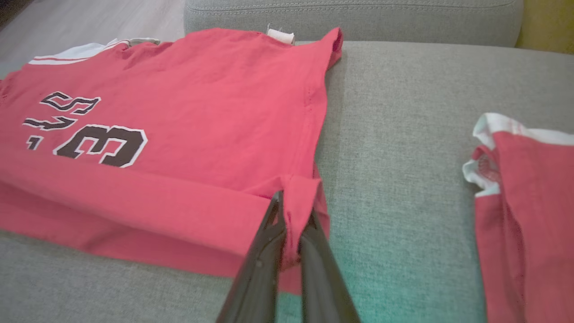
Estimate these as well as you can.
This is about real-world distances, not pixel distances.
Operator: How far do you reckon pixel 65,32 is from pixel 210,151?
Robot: Around 64.0 inches.
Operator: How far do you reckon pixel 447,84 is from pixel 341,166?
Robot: Around 4.8 inches.
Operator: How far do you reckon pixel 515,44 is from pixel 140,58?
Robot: Around 20.4 inches.
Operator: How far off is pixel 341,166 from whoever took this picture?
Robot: It's 5.8 inches away.
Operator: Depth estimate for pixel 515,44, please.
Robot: The camera is 12.4 inches from pixel 515,44.
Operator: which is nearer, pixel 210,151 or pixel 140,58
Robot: It's pixel 210,151.
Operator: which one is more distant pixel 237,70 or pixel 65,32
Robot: Pixel 65,32 is deeper.
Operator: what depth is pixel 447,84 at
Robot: Pixel 447,84 sits about 7.0 inches away.
